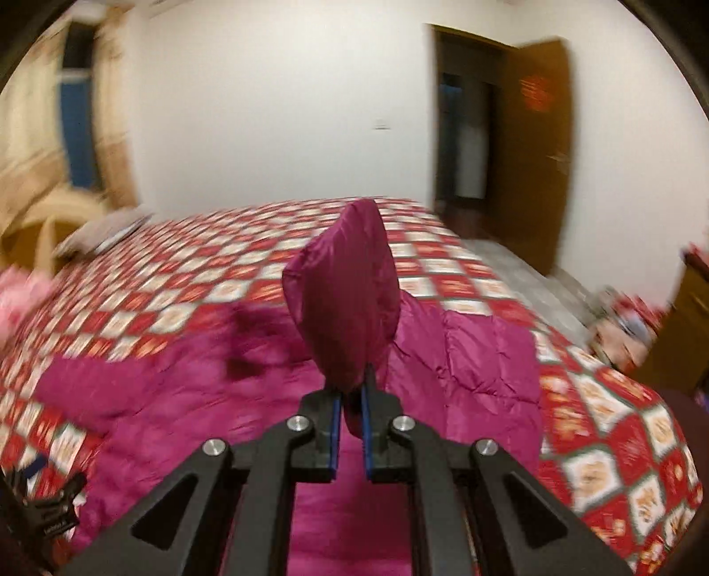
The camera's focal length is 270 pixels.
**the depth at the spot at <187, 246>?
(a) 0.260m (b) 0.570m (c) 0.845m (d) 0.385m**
c

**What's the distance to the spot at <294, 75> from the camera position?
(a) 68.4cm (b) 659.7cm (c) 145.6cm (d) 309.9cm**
c

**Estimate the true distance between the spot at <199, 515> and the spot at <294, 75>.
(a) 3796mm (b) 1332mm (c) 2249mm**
c

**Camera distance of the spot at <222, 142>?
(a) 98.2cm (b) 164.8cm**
b

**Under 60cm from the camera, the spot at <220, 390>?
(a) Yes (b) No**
a

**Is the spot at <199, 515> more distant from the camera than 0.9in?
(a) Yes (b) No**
a

